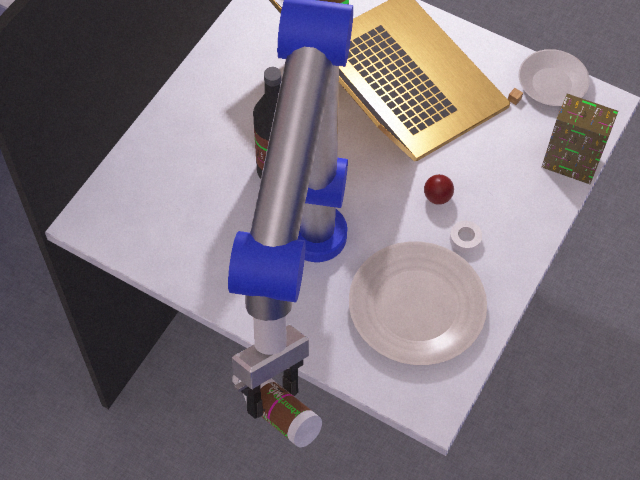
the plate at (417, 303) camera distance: 2.2 m.
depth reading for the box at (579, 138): 2.2 m.
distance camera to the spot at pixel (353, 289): 2.2 m.
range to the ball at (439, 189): 2.2 m.
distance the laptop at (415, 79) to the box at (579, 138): 0.4 m.
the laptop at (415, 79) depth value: 2.4 m.
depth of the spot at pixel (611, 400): 3.0 m.
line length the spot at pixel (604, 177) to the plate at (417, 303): 1.4 m.
